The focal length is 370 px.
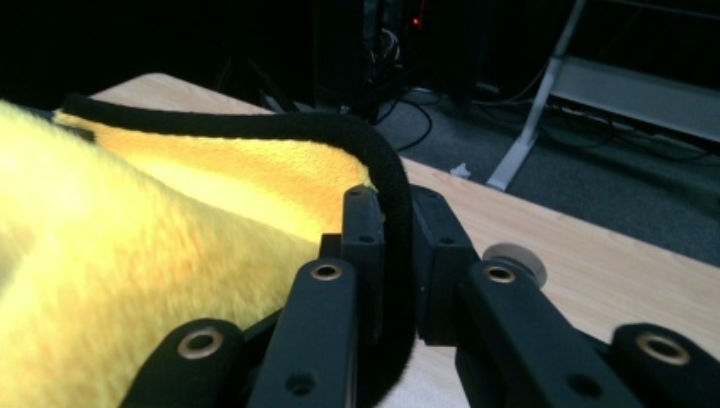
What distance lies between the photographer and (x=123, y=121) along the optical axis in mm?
164

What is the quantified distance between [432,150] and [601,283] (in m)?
1.25

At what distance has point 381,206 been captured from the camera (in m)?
0.10

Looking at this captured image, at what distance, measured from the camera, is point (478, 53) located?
131.9cm

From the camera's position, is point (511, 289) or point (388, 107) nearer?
point (511, 289)

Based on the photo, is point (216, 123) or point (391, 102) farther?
point (391, 102)

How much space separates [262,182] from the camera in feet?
0.46

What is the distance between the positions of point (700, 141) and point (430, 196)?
1.95 m

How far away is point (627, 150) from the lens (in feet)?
4.99

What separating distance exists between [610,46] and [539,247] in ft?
4.87

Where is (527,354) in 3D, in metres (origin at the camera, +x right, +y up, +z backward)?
(0.023, -0.021, -0.051)

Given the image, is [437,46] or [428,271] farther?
[437,46]

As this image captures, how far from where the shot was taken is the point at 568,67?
4.205ft

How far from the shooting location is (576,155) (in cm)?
148.8

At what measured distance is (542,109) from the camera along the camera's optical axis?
1385 mm

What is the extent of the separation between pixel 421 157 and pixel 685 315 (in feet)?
4.02

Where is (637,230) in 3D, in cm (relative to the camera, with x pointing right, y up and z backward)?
(90.6, -8.7, -119.3)
